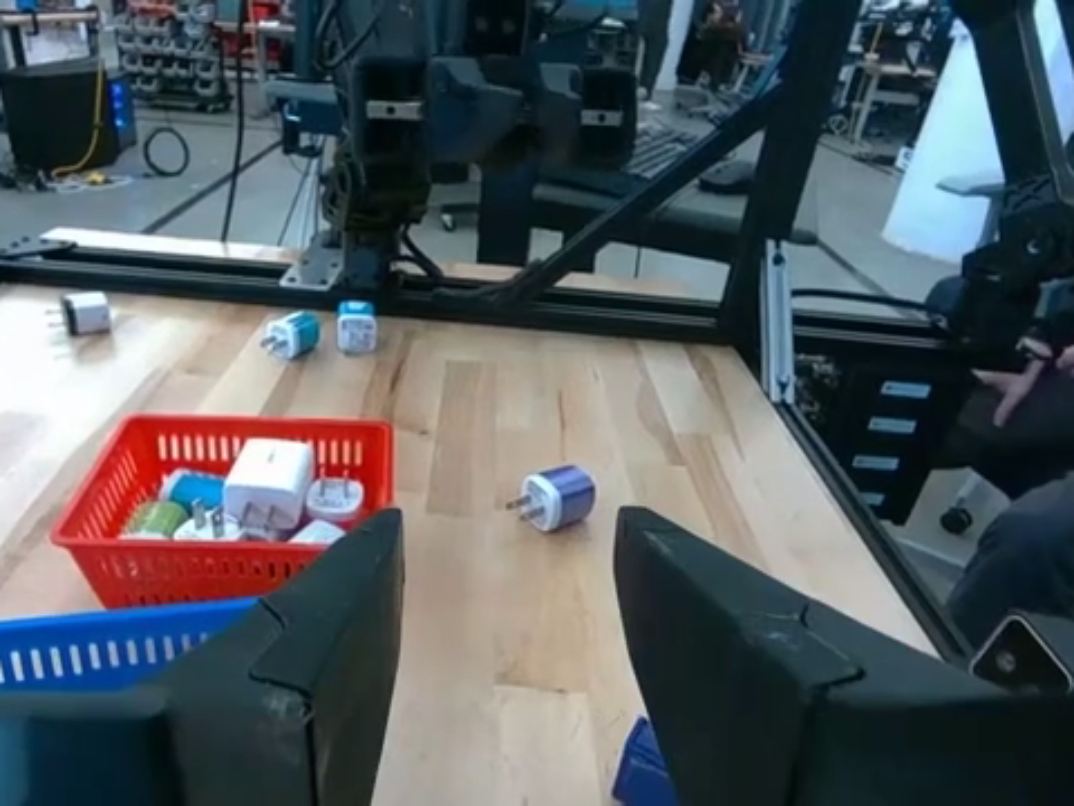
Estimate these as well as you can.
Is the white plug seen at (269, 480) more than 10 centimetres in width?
no
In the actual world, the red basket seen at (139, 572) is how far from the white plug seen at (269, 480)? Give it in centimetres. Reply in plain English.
distance from the red basket seen at (139, 572) to the white plug seen at (269, 480) is roughly 7.5 centimetres
